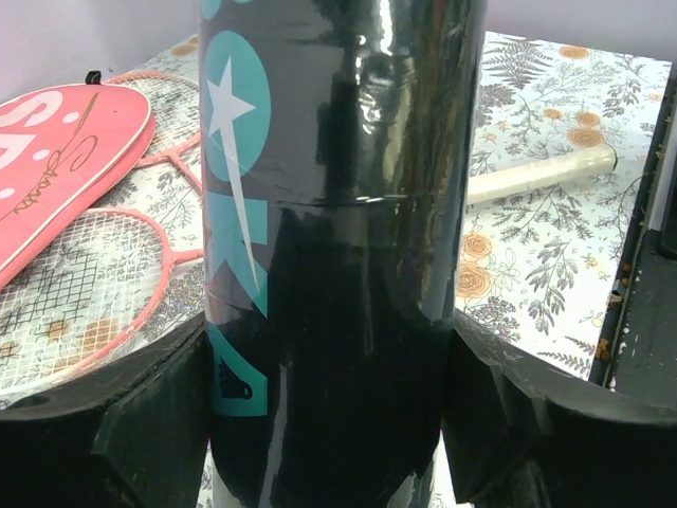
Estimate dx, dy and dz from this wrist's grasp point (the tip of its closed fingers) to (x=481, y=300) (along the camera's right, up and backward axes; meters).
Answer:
(0.119, -0.017, -0.222)

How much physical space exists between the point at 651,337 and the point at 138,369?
371 mm

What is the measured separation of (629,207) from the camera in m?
0.433

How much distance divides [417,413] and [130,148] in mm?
489

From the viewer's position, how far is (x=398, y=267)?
9.5 cm

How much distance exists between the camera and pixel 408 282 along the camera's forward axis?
97 mm

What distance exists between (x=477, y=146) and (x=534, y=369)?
459mm

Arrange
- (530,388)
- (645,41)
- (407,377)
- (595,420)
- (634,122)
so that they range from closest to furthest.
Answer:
(595,420) < (530,388) < (407,377) < (634,122) < (645,41)

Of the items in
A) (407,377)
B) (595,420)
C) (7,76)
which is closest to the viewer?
(595,420)

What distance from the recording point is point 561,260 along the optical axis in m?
0.394

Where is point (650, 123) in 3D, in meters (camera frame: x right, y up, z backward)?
(0.362, 0.152, -0.524)

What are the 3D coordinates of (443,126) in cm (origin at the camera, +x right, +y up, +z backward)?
(2.1, 2.6, -9.2)

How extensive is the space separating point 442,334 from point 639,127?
1.791ft

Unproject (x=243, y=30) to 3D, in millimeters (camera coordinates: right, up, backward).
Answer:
(-17, 39, -80)

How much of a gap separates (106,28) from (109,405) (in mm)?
756

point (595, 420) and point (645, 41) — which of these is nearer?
point (595, 420)

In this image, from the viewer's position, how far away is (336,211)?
0.089 metres

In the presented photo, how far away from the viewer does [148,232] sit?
1.473 feet

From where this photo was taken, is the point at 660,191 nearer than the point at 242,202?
No

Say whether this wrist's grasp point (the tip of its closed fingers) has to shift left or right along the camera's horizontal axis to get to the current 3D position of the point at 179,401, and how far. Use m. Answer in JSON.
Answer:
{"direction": "left", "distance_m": 0.035}

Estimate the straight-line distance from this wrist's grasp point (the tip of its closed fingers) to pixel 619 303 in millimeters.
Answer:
315

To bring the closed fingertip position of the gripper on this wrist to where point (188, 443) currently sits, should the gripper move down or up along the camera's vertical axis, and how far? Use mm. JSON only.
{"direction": "down", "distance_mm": 27}

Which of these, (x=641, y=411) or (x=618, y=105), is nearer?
(x=641, y=411)

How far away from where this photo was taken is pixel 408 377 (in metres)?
0.103

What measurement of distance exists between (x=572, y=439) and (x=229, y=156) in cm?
7.7

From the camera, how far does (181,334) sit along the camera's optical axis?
11.7cm

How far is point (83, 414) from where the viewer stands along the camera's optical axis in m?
0.067
